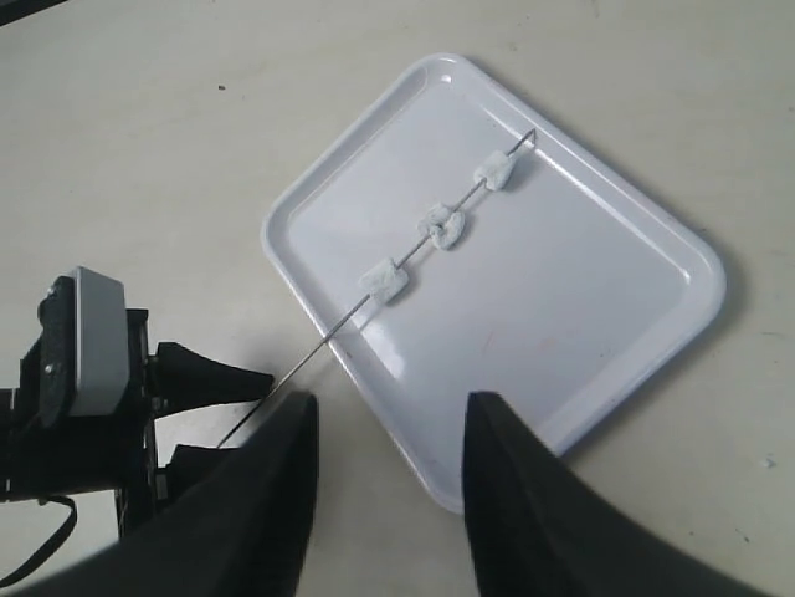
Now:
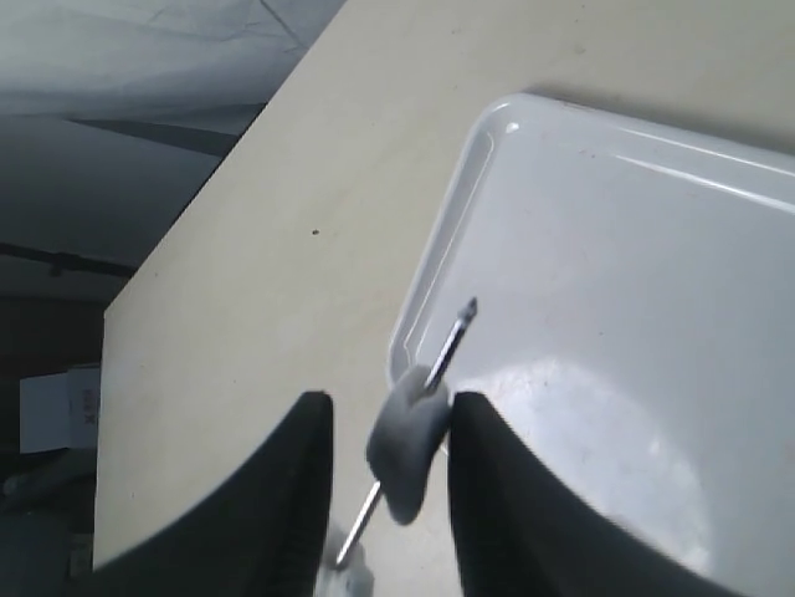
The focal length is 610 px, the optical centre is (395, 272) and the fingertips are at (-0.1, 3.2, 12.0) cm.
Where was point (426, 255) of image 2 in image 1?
[336, 149]
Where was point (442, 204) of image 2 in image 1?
[365, 114]
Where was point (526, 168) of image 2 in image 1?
[444, 114]
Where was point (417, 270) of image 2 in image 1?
[323, 158]
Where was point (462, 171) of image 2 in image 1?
[390, 95]
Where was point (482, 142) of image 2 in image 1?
[417, 79]
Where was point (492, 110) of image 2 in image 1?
[435, 58]
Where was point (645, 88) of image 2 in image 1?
[546, 94]
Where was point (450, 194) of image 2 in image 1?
[376, 108]
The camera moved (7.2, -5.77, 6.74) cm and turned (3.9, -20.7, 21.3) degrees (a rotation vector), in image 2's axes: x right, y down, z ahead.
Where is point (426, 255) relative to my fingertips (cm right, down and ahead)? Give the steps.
Match in image 1: (336, 149)
Lens distortion: small
Corrected for the turn = (336, 149) rotated by (-3.9, 20.7, -21.3) degrees = (521, 178)
Disparity in x = 521 - 426 = 95 px
Pixels from centre = 521 - 395 = 126 px
Depth = (focal length * move right - pixels from centre * move ahead) / disparity = (610 * 7.2 - 126 * 6.74) / 95 = (4392 - 849.24) / 95 = 3542.76 / 95 = 37.3 cm
Right of the camera = (x - centre x) * depth / focal length = (426 - 395) * 37.3 / 610 = 1.9 cm
Down from the camera = (y - centre y) * depth / focal length = (255 - 272) * 37.3 / 610 = -1.0 cm
From the fingertips = (right, down, depth) - fingertips = (1.9, -1.0, 37.3) - (-0.1, 3.2, 12.0) = (2.0, -4.2, 25.3) cm
Would the fingertips close on that exact spot? no
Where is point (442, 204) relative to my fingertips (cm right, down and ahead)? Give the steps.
Match in image 1: (365, 114)
Lens distortion: small
Corrected for the turn = (365, 114) rotated by (-3.9, 20.7, -21.3) degrees = (535, 133)
Disparity in x = 535 - 442 = 93 px
Pixels from centre = 535 - 395 = 140 px
Depth = (focal length * move right - pixels from centre * move ahead) / disparity = (610 * 7.2 - 140 * 6.74) / 93 = (4392 - 943.6) / 93 = 3448.4 / 93 = 37.1 cm
Right of the camera = (x - centre x) * depth / focal length = (442 - 395) * 37.1 / 610 = 2.9 cm
Down from the camera = (y - centre y) * depth / focal length = (204 - 272) * 37.1 / 610 = -4.1 cm
From the fingertips = (right, down, depth) - fingertips = (2.9, -4.1, 37.1) - (-0.1, 3.2, 12.0) = (3.0, -7.3, 25.1) cm
Would the fingertips close on that exact spot? no
